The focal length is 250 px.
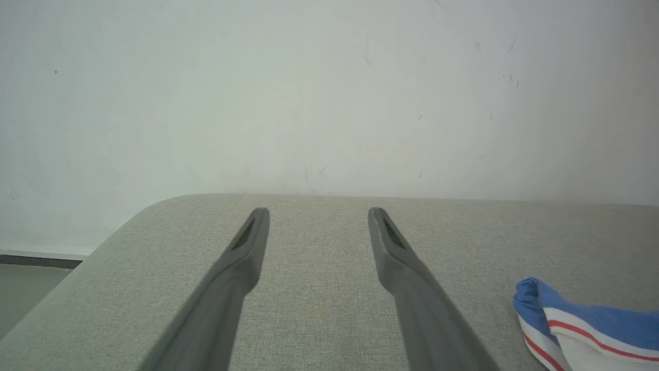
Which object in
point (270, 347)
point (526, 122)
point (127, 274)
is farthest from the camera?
point (526, 122)

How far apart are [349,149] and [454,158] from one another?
23.5cm

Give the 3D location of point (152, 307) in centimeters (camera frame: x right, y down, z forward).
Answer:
(-17.6, 13.0, 24.9)

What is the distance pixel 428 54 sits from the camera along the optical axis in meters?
0.47

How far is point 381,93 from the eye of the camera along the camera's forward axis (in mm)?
502

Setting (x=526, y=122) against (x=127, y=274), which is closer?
(x=127, y=274)

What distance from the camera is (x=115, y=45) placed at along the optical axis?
1.563 ft

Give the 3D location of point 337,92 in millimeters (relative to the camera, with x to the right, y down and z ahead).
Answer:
(20, -171, 505)

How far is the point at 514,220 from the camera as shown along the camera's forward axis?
0.35 m

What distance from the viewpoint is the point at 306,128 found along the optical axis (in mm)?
544

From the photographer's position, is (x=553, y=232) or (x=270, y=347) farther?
(x=553, y=232)

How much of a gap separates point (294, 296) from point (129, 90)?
552mm

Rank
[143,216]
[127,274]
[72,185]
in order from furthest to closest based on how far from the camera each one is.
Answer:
[72,185]
[143,216]
[127,274]

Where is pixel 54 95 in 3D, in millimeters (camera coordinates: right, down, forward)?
(-600, -183, 526)

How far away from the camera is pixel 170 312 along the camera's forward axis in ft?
0.80

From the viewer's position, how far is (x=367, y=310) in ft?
0.78

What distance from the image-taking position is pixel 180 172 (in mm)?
609

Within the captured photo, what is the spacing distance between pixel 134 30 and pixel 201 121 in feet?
0.66

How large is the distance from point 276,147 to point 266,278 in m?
0.34

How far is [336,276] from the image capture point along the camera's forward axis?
0.28 meters

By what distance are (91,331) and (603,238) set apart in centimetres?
58.6

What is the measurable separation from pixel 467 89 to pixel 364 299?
0.45m

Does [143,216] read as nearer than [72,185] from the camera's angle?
Yes
